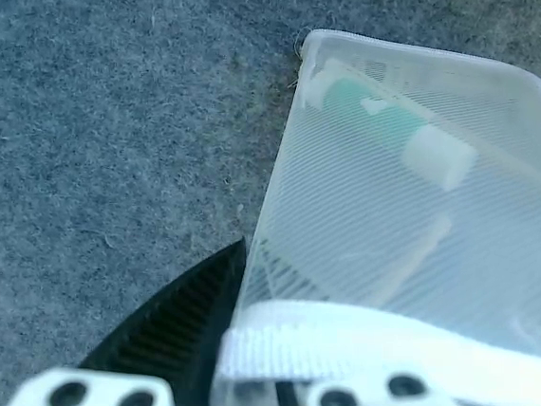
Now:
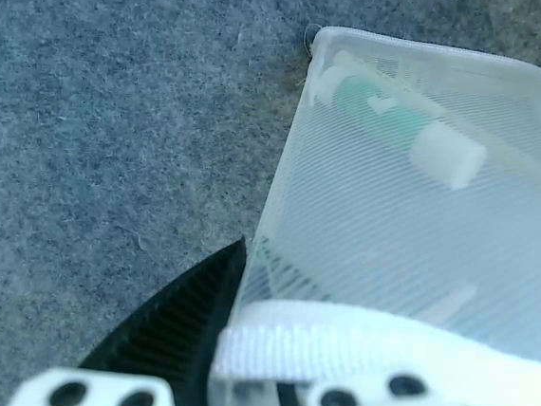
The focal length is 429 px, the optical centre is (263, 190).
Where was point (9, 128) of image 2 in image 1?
out of view
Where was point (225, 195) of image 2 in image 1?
[179, 178]
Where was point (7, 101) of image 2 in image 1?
out of view
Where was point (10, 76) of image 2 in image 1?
out of view
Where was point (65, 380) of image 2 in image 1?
on the gripper
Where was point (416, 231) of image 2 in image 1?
[372, 173]
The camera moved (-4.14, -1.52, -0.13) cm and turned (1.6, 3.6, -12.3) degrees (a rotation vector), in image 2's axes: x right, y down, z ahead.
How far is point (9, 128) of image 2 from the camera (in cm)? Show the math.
In image 1: out of view, so can't triangulate
Estimated depth ≈ 23.9 cm
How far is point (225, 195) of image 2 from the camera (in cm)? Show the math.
In image 1: (179, 178)
Lens distortion: small
Corrected for the turn = (179, 178) rotated by (-1.6, -3.6, 12.3) degrees = (154, 169)
Parallax in x = 154 - 225 = -71 px
Pixels from centre = 154 - 263 = -109 px
Depth = (focal length * move right - pixels from centre * move ahead) / parallax = (429 * (-4.14) - (-109) * (-0.13)) / (-71) = (-1776.06 - 14.17) / (-71) = -1790.23 / (-71) = 25.2 cm
